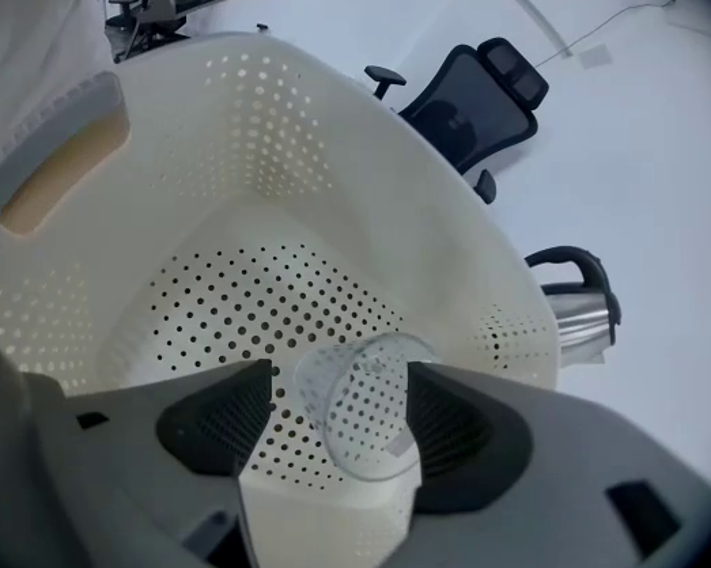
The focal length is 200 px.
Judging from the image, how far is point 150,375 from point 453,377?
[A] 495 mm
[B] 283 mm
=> B
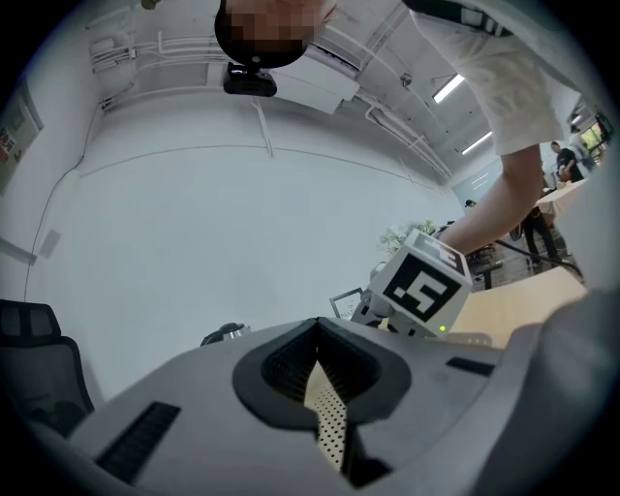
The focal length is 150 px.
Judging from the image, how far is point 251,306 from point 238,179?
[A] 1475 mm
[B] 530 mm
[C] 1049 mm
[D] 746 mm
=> D
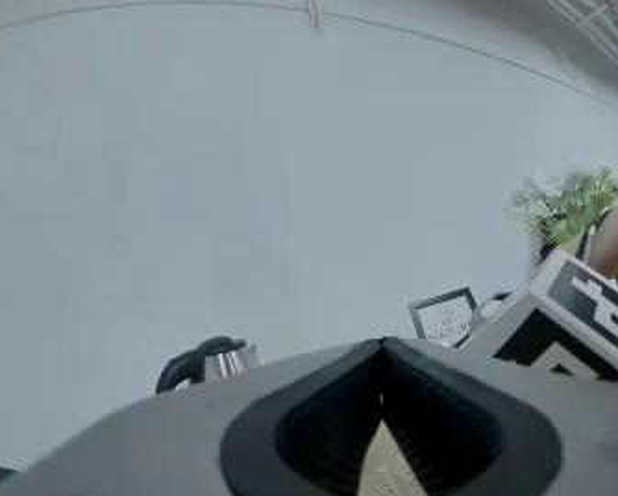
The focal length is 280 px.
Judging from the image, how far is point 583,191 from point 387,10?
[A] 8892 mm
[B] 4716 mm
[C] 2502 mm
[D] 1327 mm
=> D
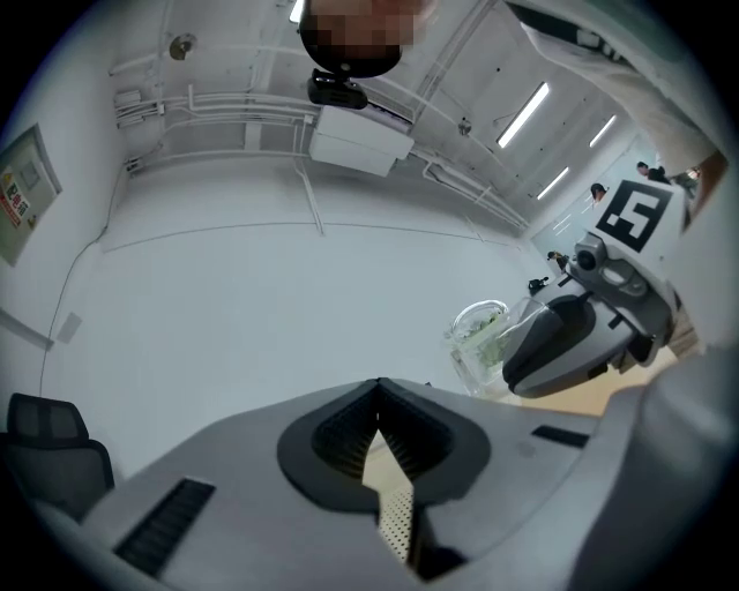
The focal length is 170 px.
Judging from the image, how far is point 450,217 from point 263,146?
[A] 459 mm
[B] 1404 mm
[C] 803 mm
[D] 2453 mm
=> D
